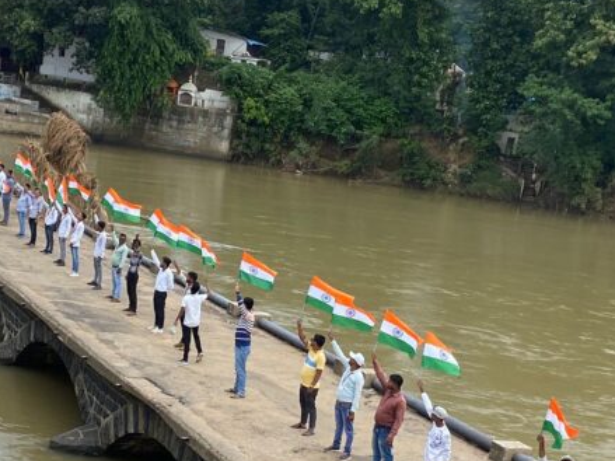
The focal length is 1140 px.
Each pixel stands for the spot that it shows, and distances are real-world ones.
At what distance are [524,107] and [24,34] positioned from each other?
26.3 metres

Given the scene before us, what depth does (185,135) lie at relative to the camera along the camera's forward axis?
64.3 m

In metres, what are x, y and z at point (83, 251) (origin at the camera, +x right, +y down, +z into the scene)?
(-5.37, 0.50, 27.19)

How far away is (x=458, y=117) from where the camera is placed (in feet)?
208

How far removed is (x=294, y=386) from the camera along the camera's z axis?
16.8 metres

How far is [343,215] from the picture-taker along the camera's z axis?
47318 mm

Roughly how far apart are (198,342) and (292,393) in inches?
72.2

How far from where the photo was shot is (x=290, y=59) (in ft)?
227

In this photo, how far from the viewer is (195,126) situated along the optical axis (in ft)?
210

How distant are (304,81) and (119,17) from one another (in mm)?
11604

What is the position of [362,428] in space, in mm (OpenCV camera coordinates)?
(728, 2634, 15231)

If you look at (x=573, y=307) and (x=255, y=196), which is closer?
(x=573, y=307)

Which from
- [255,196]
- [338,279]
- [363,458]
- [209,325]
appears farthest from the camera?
[255,196]

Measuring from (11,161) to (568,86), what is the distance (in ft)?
84.7

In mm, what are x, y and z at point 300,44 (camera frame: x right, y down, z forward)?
(-442, -11181, 69337)

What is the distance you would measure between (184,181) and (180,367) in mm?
35248

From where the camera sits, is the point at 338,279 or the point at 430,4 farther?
the point at 430,4

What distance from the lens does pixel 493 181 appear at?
199 ft

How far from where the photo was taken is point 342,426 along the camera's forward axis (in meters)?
13.8

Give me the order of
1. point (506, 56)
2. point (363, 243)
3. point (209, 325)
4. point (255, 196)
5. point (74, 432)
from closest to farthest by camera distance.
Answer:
point (74, 432) → point (209, 325) → point (363, 243) → point (255, 196) → point (506, 56)

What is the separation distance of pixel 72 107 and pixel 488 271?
3420 centimetres

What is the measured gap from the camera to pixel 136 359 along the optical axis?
17083 millimetres
